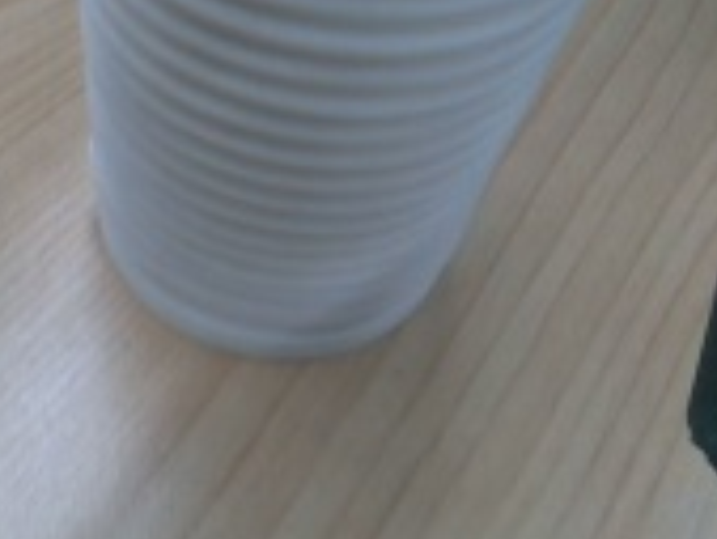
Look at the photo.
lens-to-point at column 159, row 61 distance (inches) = 4.6
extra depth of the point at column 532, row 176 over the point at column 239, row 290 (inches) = 2.0
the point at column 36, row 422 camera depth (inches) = 6.2
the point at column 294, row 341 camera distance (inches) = 6.6
